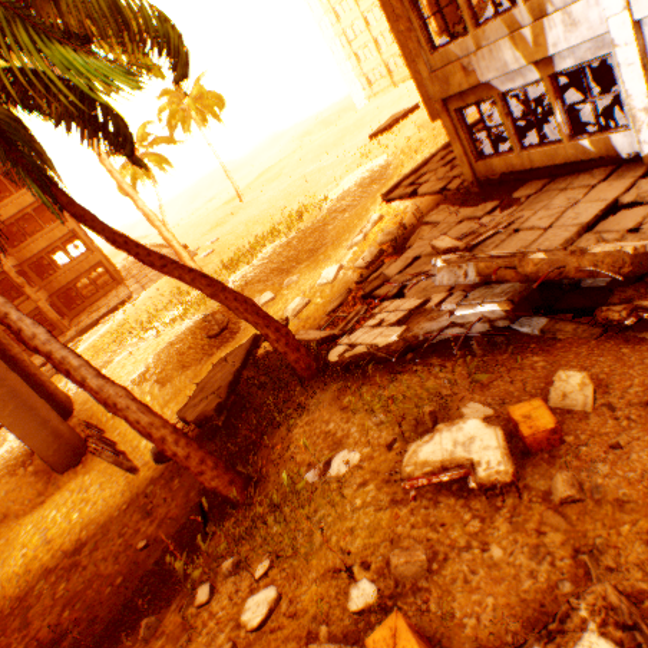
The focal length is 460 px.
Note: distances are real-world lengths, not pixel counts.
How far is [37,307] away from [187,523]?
28.1 m

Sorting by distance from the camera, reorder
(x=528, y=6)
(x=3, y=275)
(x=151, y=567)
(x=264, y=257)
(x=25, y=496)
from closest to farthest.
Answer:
(x=151, y=567) → (x=528, y=6) → (x=25, y=496) → (x=264, y=257) → (x=3, y=275)

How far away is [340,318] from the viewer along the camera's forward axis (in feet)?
42.2

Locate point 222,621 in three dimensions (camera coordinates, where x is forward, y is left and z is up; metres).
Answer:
(4.84, 1.09, -3.19)

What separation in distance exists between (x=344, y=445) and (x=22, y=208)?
122 feet

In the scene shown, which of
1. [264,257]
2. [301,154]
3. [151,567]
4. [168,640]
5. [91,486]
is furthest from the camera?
[301,154]

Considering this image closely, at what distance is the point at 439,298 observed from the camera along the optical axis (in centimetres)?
811

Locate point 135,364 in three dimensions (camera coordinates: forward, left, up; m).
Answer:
(19.02, 7.92, -1.72)

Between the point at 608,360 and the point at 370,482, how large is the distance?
3165 millimetres

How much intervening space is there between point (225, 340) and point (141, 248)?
9.12 metres

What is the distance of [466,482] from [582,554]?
4.12ft

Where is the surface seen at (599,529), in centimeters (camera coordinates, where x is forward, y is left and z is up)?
(384, -229, -171)

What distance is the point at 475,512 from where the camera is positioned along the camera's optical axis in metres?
4.46

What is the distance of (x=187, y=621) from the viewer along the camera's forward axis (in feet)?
17.5

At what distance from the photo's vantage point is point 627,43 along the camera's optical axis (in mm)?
8268

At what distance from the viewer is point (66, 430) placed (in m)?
16.3

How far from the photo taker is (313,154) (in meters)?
52.2

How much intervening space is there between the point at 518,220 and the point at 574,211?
132cm

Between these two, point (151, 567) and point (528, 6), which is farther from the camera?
point (528, 6)

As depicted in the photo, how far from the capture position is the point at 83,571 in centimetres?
1038

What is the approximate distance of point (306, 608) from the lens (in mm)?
4313

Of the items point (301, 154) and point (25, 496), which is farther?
point (301, 154)

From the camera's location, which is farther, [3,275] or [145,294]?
[3,275]
